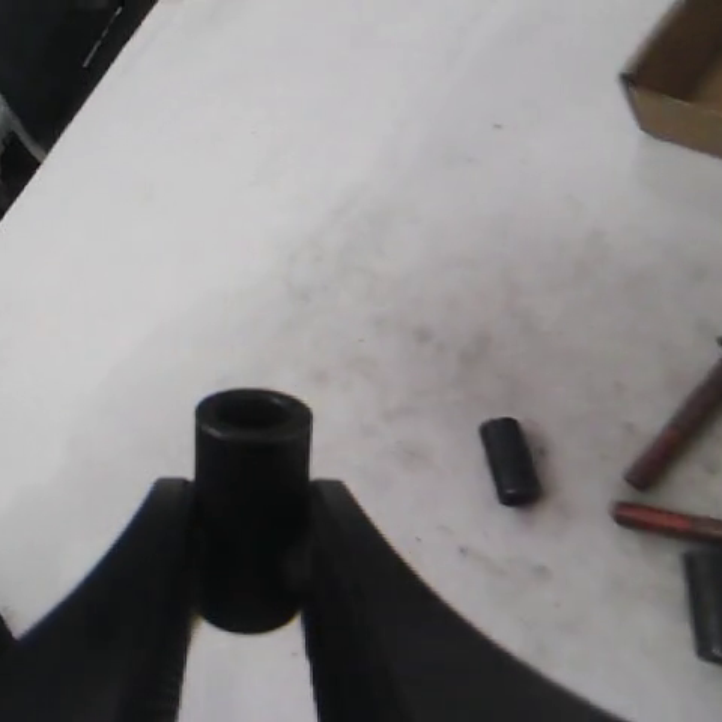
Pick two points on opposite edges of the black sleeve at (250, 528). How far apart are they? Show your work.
True size: about 3.6 cm
Edges: (248, 634), (254, 389)
Size in pixels = sqrt((254 - 248)^2 + (634 - 389)^2) = 245 px
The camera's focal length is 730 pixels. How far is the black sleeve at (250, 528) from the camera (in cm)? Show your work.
Distance from the camera = focal length * true size / size in pixels = 730 * 3.6 / 245 = 10.7 cm
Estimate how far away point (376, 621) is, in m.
0.077
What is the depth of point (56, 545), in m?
0.473
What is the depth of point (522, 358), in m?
0.342
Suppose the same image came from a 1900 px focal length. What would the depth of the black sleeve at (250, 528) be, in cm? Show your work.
Distance from the camera = focal length * true size / size in pixels = 1900 * 3.6 / 245 = 27.9 cm
